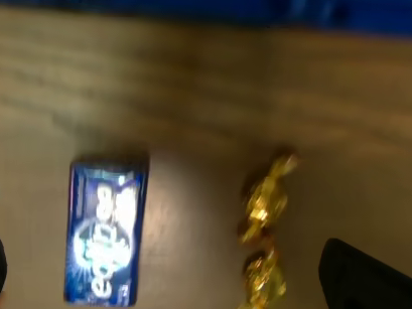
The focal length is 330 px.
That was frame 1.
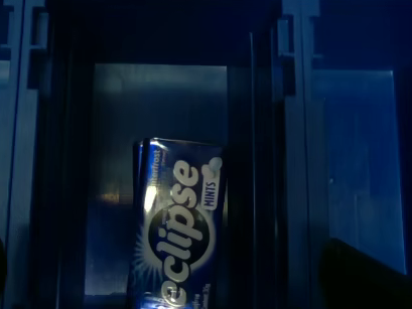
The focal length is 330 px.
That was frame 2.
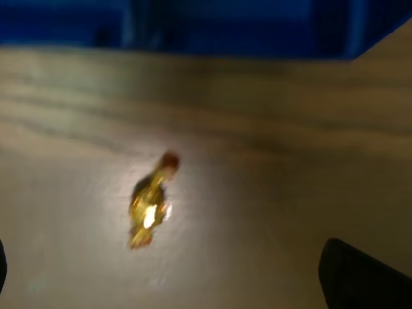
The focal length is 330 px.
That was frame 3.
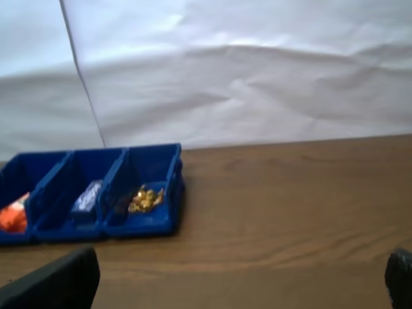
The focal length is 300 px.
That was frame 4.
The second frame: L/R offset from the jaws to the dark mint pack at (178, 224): Right by 0.004m.
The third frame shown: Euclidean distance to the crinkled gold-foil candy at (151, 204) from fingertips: 0.098m.
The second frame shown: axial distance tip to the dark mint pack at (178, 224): 0.036m.
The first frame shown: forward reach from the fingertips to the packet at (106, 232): 0.050m.
